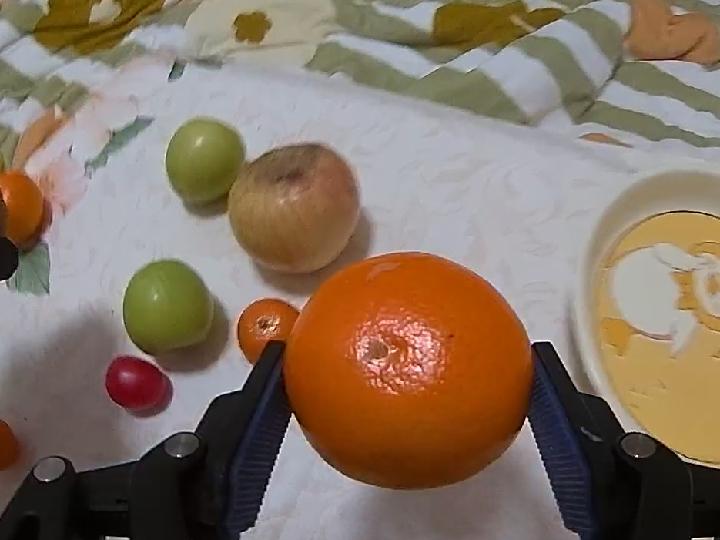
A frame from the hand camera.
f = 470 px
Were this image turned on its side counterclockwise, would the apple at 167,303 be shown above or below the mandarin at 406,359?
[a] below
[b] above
[a]
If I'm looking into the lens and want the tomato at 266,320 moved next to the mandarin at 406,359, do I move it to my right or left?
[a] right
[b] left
[b]
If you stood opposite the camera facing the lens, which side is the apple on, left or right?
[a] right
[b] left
[a]
